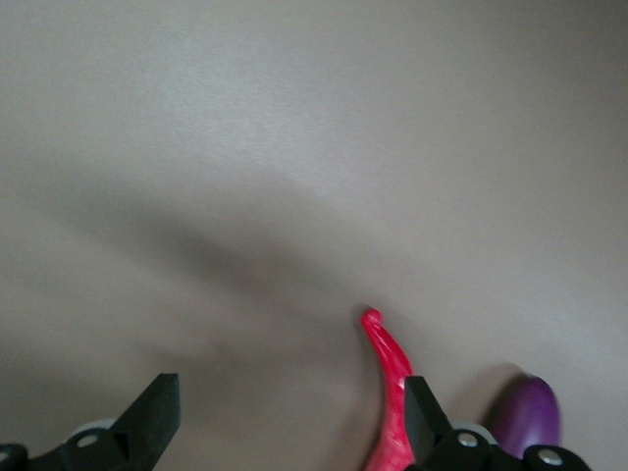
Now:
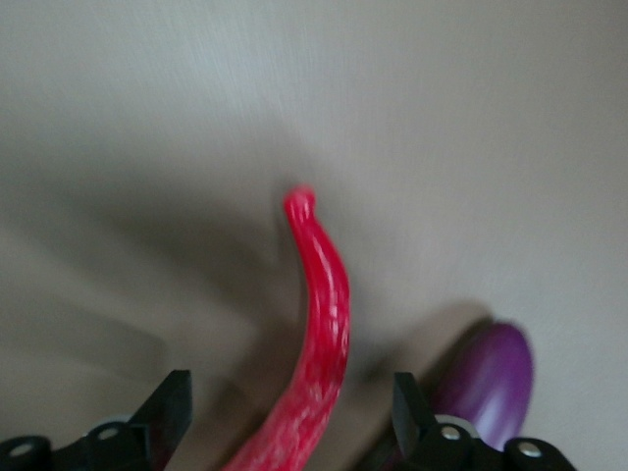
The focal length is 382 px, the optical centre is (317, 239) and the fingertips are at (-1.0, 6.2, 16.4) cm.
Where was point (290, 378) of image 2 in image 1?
[378, 438]
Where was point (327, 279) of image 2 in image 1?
[396, 365]
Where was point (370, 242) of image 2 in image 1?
[424, 338]
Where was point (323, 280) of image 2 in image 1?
[395, 369]
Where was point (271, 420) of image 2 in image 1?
[370, 468]
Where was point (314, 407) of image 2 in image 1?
[400, 453]
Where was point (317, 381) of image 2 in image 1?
[400, 435]
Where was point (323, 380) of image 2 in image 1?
[404, 434]
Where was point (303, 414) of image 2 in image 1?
[394, 462]
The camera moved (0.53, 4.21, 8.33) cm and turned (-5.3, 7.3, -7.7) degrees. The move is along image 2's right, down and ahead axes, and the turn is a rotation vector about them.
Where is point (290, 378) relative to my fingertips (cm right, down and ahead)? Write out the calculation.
Match in image 1: (378, 438)
Lens distortion: small, but the point shifts too little to triangulate reliably
Depth ~ 16.7 cm
Right of the camera = (x - centre x) * depth / focal length = (290 - 317) * 16.7 / 382 = -1.2 cm
Down from the camera = (y - centre y) * depth / focal length = (378 - 239) * 16.7 / 382 = 6.1 cm
From the fingertips = (right, down, depth) - fingertips = (-1.2, 6.1, 16.7) - (-1.0, 6.2, 16.4) = (-0.2, -0.1, 0.3) cm
Between the fingers? yes
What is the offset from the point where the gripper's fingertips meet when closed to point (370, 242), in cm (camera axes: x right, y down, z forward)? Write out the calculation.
Match in image 1: (424, 338)
Lens distortion: small
With the camera's turn undone = (424, 338) rotated by (5.3, -7.3, 7.7) degrees = (360, 309)
Shift in y = 309 - 242 = 67 px
Pixels from centre = 309 - 239 = 70 px
Depth = (focal length * move down - pixels from centre * move ahead) / shift = (382 * 4.21 - 70 * 8.33) / 67 = (1608.22 - 583.1) / 67 = 1025.12 / 67 = 15.3 cm
Right of the camera = (x - centre x) * depth / focal length = (370 - 317) * 15.3 / 382 = 2.1 cm
Down from the camera = (y - centre y) * depth / focal length = (242 - 239) * 15.3 / 382 = 0.1 cm
From the fingertips = (right, down, depth) - fingertips = (2.1, 0.1, 15.3) - (-1.0, 6.2, 16.4) = (3.1, -6.1, -1.1) cm
Between the fingers? no
